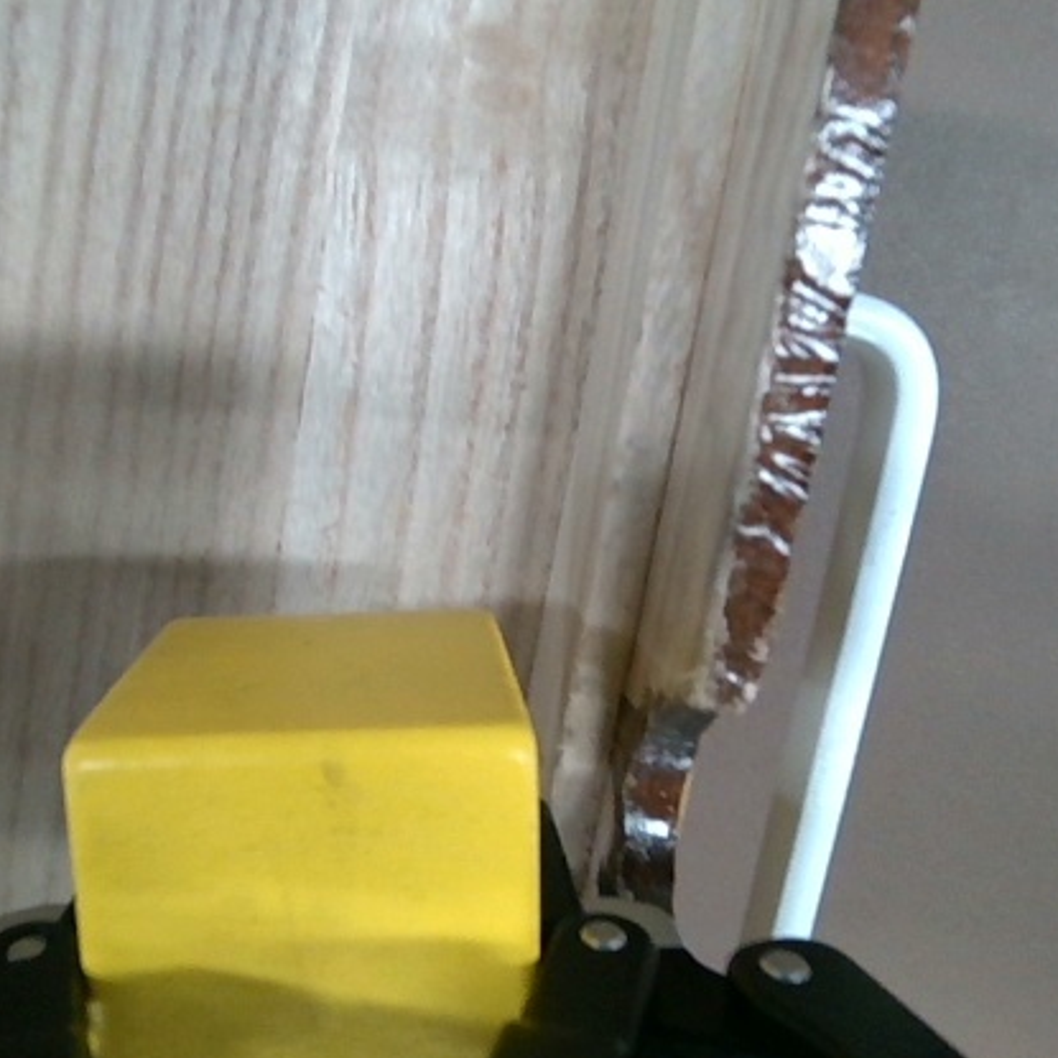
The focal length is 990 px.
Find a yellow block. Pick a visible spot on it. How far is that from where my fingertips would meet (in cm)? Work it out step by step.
Where the fingertips would meet: at (339, 847), depth ≈ 16.4 cm
Yellow block: at (304, 791), depth ≈ 10.6 cm
Ahead = object depth - fingertip depth = 10.6 - 16.4 = -5.8 cm
Right of the fingertips ≈ 0.0 cm
Down from the fingertips ≈ -2.7 cm
Straight-line distance = √(ahead² + right² + down²) = √((-5.8)² + 0.0² + (-2.7)²) = 6.4 cm
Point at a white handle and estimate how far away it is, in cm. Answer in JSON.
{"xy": [888, 342], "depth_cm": 15.9}
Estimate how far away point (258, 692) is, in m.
0.12
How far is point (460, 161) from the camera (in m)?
0.19
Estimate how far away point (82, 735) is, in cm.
10.9
